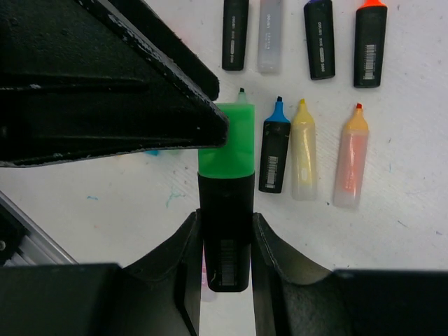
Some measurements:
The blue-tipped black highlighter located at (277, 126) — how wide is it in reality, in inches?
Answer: 1.0
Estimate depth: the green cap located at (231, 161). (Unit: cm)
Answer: 12.3
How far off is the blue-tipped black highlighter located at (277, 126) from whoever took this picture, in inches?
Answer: 10.9
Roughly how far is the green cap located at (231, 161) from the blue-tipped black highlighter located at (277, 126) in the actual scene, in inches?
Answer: 6.5
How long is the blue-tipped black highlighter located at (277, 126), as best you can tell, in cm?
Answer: 9.9
